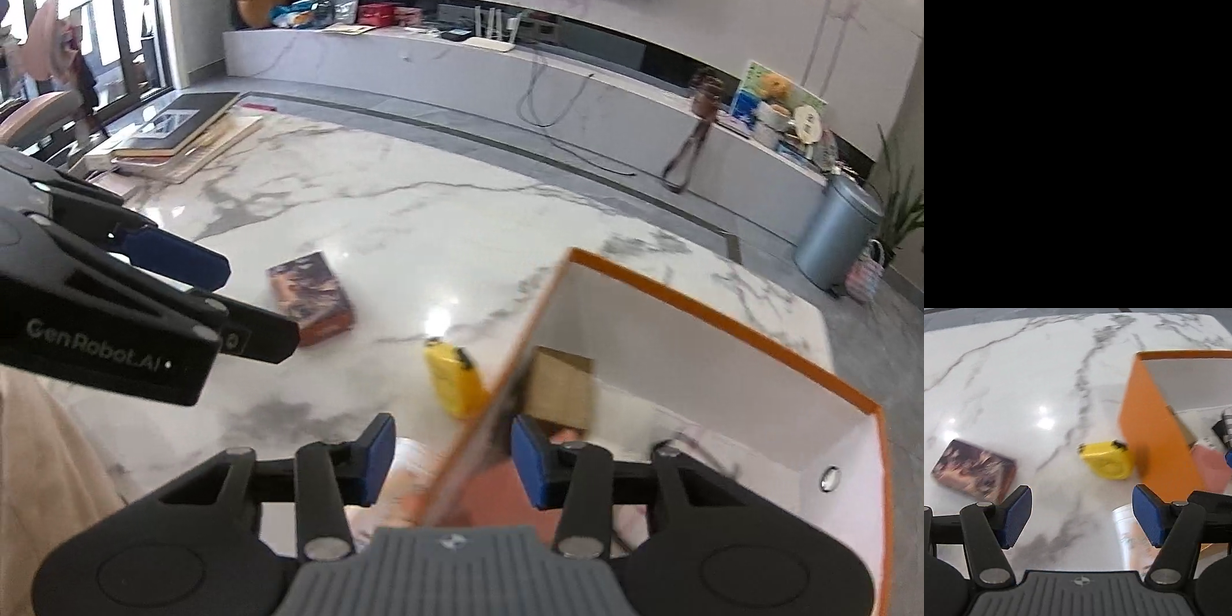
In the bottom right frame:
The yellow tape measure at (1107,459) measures 5.4 centimeters across.
